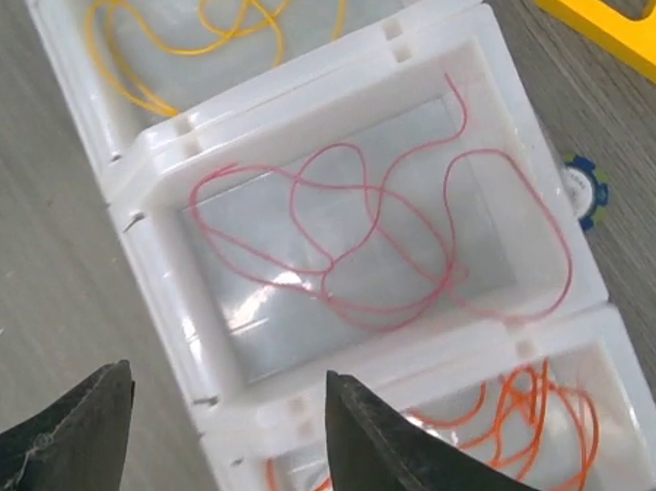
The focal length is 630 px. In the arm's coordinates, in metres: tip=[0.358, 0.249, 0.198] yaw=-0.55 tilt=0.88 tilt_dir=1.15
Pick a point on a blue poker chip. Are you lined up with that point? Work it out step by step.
Blue poker chip: pixel (583, 178)
Spot straight below the gripper: (285, 339)
Gap right in the picture ≈ 0.143 m
Gap up in the picture ≈ 0.079 m
Picture right, in the arm's axes = (cos(yaw), sin(yaw)) = (cos(-0.55), sin(-0.55)) = (0.853, -0.523)
Picture up, in the arm's axes = (-sin(yaw), cos(yaw)) = (0.523, 0.853)
Move = gap right · picture right + gap up · picture up = 0.143 · (0.853, -0.523) + 0.079 · (0.523, 0.853) = (0.163, -0.007) m
New position = tip + move = (0.358, 0.249) + (0.163, -0.007) = (0.521, 0.242) m
Distance to move = √(0.163² + (-0.007)²) = 0.163 m
Lined up (within 0.02 m)? 0.163 ≥ 0.02, so no
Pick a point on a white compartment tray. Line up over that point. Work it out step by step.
White compartment tray: pixel (583, 346)
Spot straight below the gripper: (285, 339)
Gap right in the picture ≈ 0.117 m
Gap up in the picture ≈ 0.004 m
Picture right, in the arm's axes = (cos(yaw), sin(yaw)) = (cos(-0.55), sin(-0.55)) = (0.853, -0.523)
Picture up, in the arm's axes = (-sin(yaw), cos(yaw)) = (0.523, 0.853)
Move = gap right · picture right + gap up · picture up = 0.117 · (0.853, -0.523) + 0.004 · (0.523, 0.853) = (0.102, -0.058) m
New position = tip + move = (0.358, 0.249) + (0.102, -0.058) = (0.460, 0.191) m
Distance to move = √(0.102² + (-0.058)²) = 0.117 m
Lined up before the move (within 0.02 m)? 0.117 ≥ 0.02, so no
